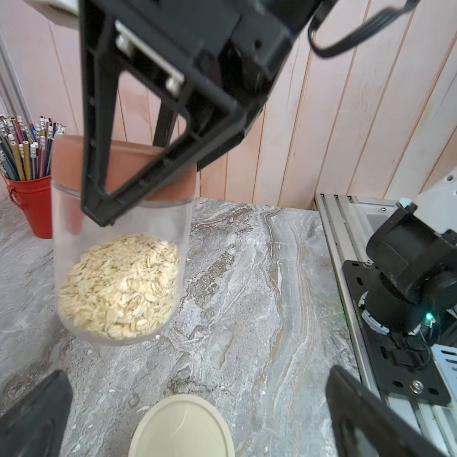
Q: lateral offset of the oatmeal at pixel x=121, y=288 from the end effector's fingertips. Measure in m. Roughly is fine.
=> left by 0.04 meters
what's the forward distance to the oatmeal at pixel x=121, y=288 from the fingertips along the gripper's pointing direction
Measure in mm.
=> 53 millimeters
